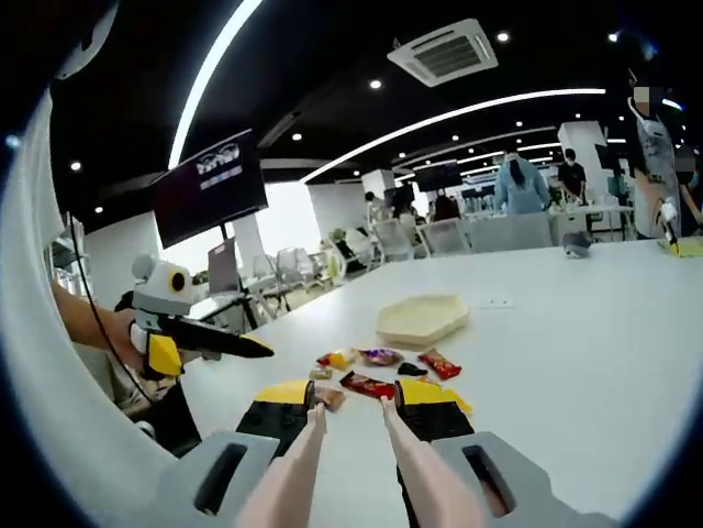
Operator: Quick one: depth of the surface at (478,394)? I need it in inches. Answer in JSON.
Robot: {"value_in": 9.8}
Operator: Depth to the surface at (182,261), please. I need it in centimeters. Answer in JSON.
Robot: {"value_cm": 343.9}
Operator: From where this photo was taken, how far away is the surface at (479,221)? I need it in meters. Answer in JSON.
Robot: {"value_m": 1.064}
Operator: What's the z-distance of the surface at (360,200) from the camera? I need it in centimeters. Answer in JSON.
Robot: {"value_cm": 645.1}
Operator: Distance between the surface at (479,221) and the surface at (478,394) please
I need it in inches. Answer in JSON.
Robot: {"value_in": 40.8}
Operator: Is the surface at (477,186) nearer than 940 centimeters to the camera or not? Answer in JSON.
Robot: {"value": true}
